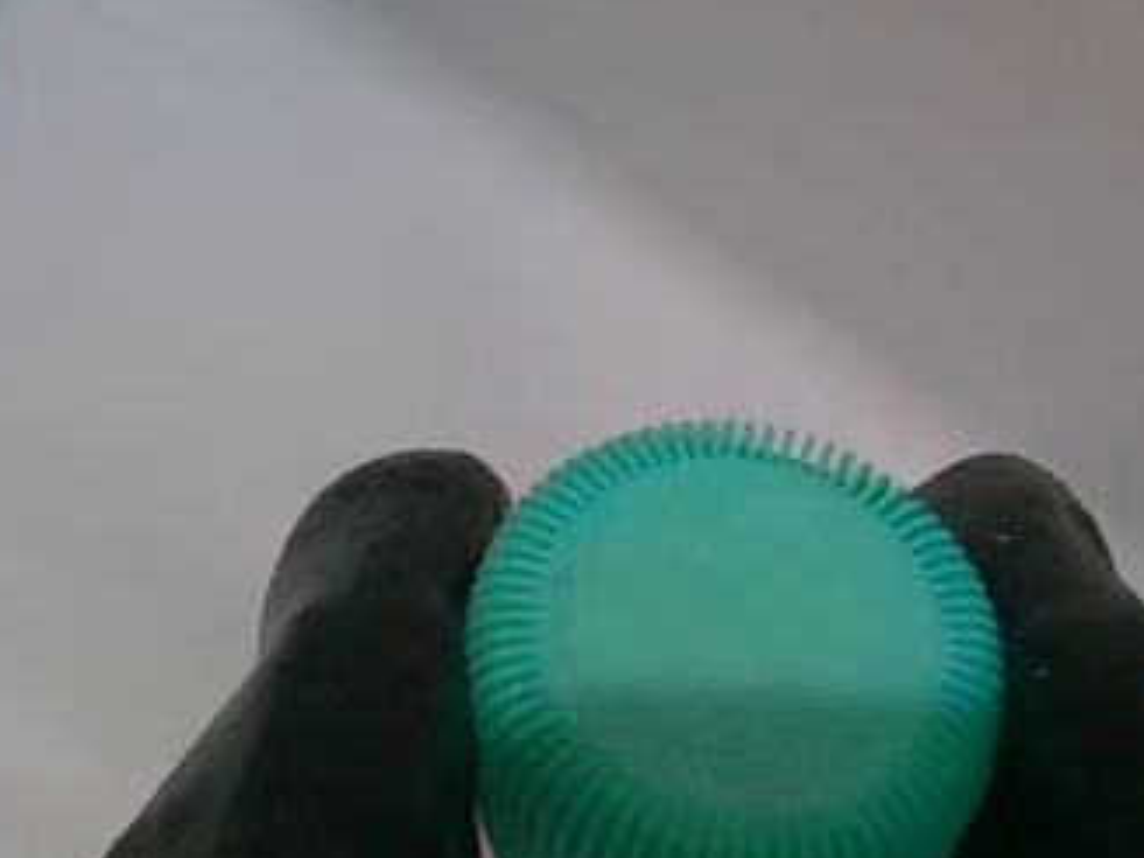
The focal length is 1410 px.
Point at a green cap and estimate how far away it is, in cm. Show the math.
Position in the image: (729, 635)
Edges: (477, 714), (995, 714)
Size in pixels = 995 - 477 = 518 px
Physical size ≈ 2.8 cm
Distance = focal length * physical size / size in pixels = 1410 * 2.8 / 518 = 7.6 cm
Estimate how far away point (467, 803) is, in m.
0.073
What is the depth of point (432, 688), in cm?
7.3
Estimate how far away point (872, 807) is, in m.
0.073
